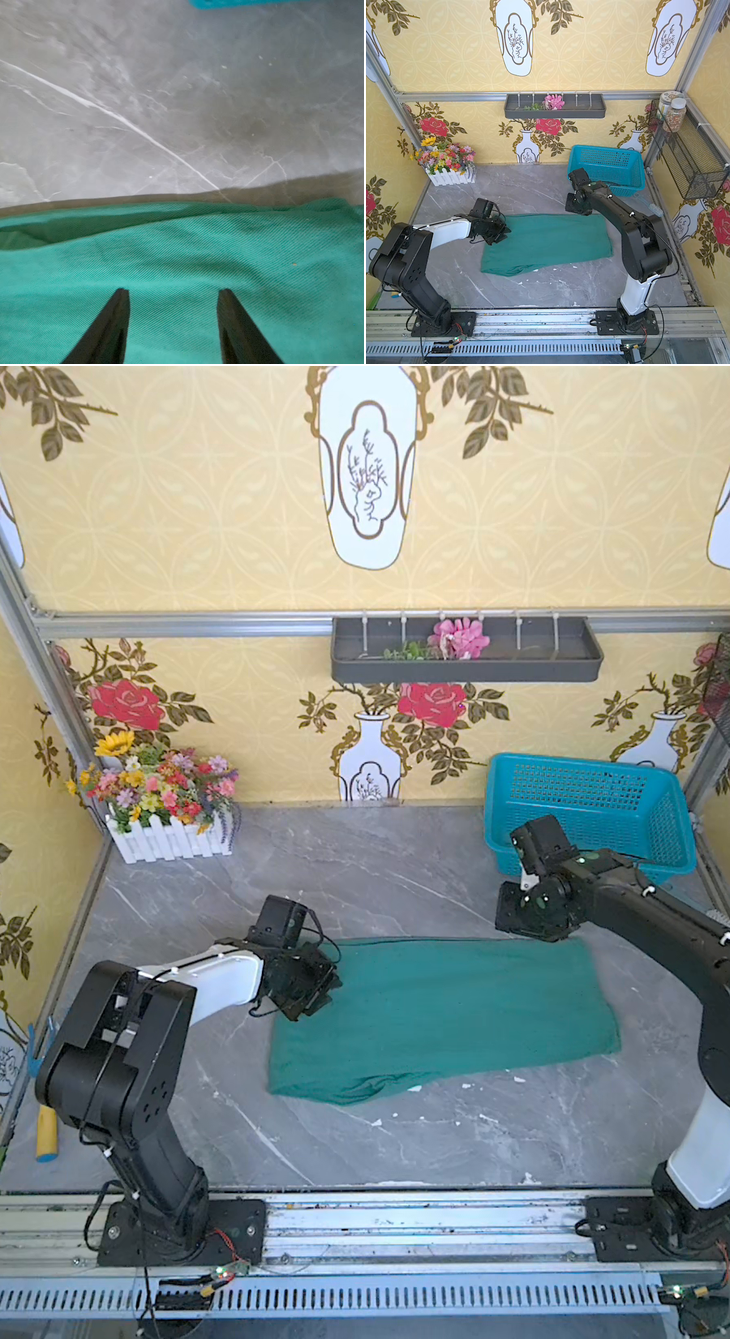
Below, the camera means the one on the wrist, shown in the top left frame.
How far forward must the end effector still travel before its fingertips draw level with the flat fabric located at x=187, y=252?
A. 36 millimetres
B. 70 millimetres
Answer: B
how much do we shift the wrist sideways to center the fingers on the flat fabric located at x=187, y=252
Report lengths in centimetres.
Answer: 1.7 centimetres right
